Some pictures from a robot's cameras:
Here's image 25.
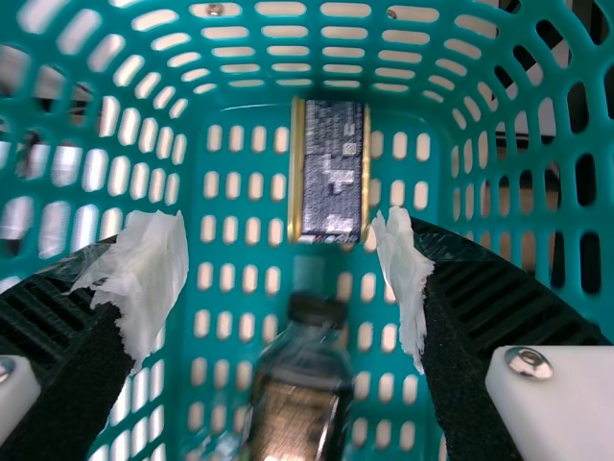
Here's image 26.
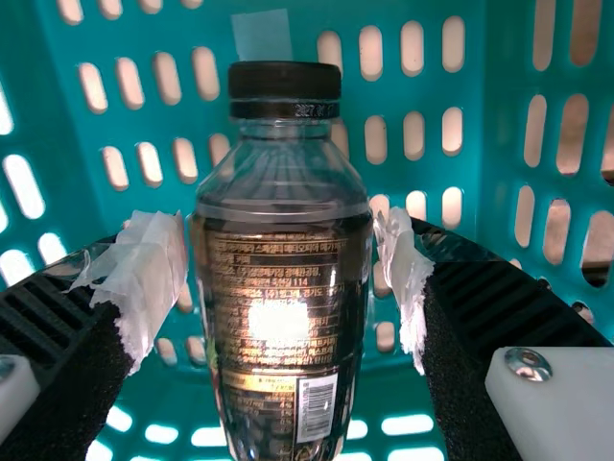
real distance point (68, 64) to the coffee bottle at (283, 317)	15.0 cm
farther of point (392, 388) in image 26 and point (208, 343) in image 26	point (392, 388) in image 26
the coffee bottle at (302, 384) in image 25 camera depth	21.9 cm
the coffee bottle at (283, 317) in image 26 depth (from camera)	12.7 cm
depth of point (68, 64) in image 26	16.8 cm
